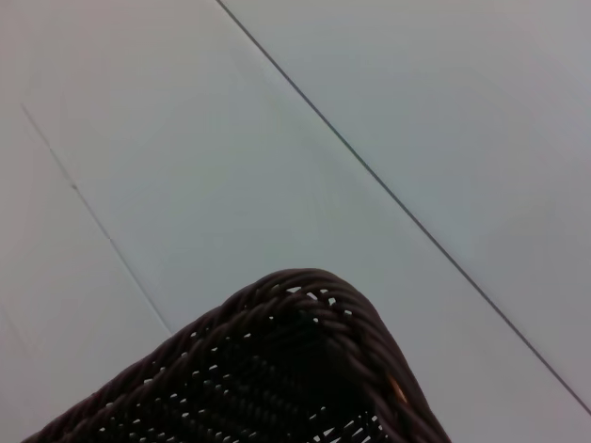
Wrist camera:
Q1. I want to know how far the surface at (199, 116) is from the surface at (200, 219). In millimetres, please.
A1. Close to 116 millimetres.

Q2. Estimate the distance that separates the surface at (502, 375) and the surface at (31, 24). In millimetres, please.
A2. About 740 millimetres apart.

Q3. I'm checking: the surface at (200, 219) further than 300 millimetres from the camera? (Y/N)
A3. Y

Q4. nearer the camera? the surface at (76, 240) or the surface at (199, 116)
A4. It looks like the surface at (199, 116) is nearer.

